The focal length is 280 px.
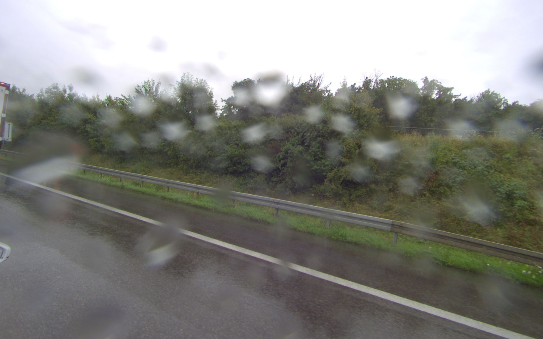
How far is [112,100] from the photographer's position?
27.1 metres

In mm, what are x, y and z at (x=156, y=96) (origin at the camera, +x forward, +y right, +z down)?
(23186, -9677, -6456)

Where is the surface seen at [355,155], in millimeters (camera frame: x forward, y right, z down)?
(12231, 3622, -896)

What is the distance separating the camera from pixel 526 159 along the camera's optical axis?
39.4 ft

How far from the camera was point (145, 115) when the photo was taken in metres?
21.6

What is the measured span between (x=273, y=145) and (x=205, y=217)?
17.8ft

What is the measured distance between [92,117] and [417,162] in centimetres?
2533

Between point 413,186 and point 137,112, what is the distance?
1955 centimetres

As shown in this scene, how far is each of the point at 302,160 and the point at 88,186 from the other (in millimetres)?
13068

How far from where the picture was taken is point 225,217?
416 inches

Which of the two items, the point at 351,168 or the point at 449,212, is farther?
the point at 351,168

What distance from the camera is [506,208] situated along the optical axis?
978 centimetres

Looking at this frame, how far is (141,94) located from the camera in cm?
2370

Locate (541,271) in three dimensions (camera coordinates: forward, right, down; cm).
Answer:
(634, 611, 207)

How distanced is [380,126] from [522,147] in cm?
663

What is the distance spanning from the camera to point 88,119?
26.0 meters

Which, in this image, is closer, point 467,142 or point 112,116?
point 467,142

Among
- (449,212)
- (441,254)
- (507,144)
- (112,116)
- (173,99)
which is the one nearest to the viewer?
(441,254)

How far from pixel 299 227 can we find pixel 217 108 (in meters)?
14.2

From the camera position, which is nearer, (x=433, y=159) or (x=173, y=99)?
(x=433, y=159)

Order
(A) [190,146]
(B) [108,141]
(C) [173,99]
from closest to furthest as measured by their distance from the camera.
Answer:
(A) [190,146] < (C) [173,99] < (B) [108,141]

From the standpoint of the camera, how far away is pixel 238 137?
15.8 meters

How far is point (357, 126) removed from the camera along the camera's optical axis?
13424mm
